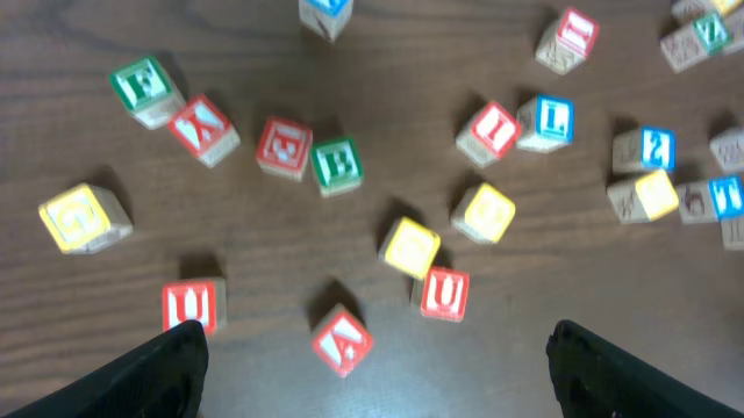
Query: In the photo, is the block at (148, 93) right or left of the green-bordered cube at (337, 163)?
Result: left
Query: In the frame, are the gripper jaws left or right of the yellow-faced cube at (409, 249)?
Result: left
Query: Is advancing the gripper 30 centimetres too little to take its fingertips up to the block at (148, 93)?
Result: no
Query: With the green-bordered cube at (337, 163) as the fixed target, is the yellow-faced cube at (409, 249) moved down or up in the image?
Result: up
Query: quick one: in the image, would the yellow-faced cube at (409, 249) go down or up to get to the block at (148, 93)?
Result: up
